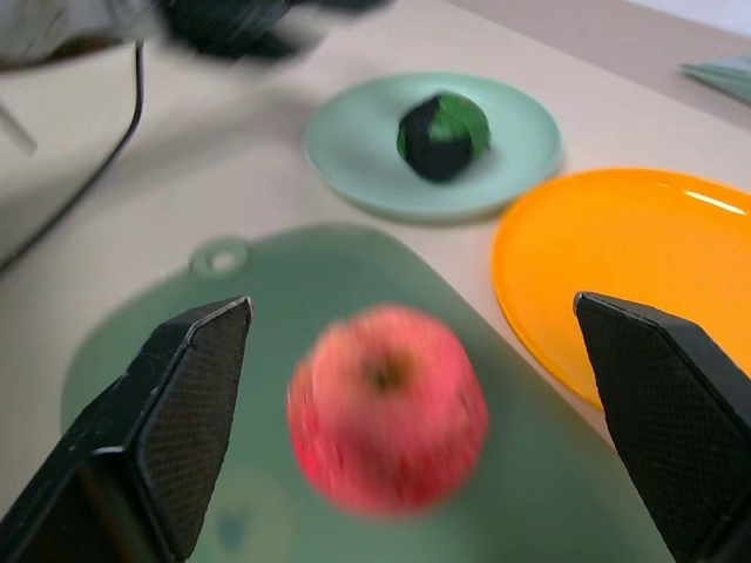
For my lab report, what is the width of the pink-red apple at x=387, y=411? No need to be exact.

Around 3 inches.

